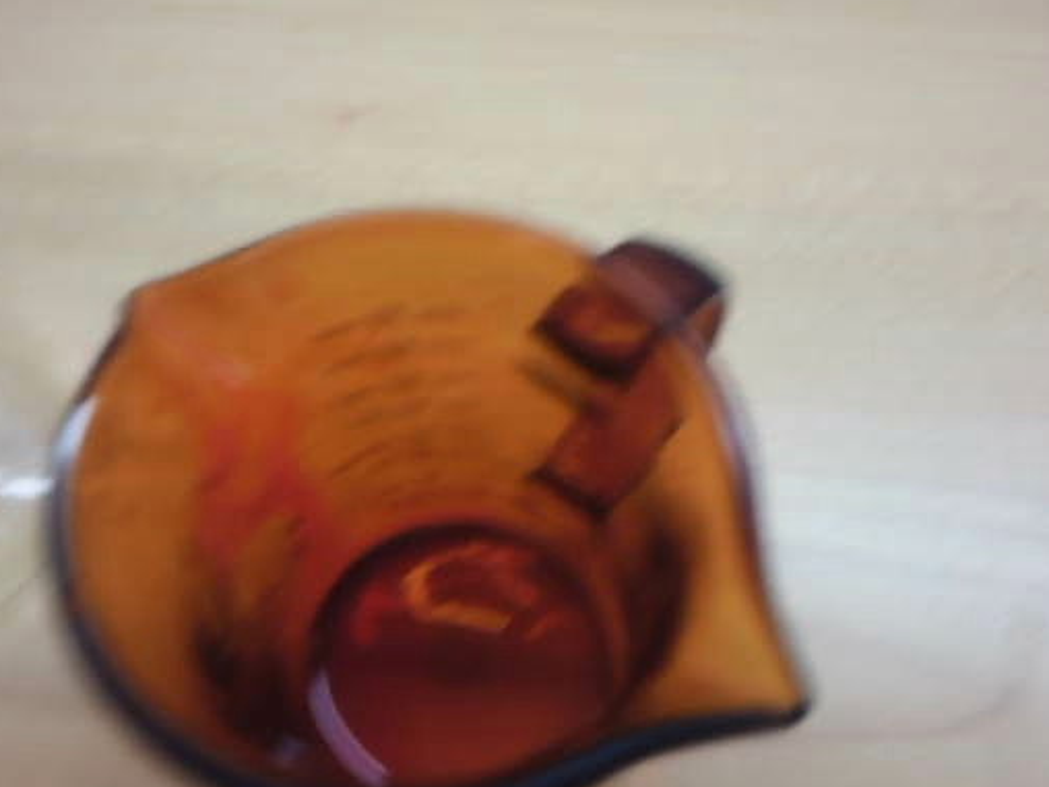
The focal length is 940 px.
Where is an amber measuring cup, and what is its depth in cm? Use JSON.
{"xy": [405, 529], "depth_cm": 13.8}
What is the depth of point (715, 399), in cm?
8.6
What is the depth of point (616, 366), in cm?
9.6
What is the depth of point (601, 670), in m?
0.13
